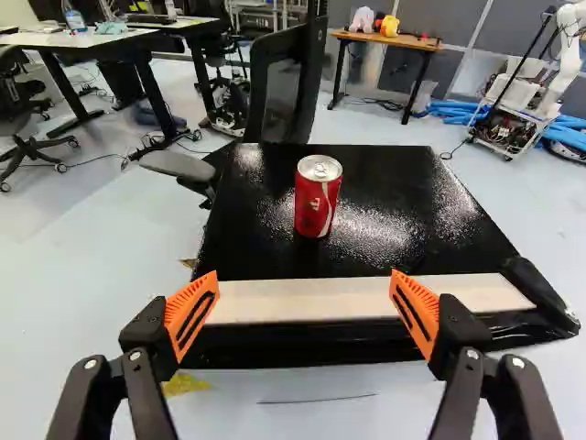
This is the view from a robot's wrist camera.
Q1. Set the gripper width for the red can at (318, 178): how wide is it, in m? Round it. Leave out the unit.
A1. 0.05

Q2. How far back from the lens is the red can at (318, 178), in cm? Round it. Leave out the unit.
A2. 27

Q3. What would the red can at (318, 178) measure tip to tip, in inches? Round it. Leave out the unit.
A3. 5

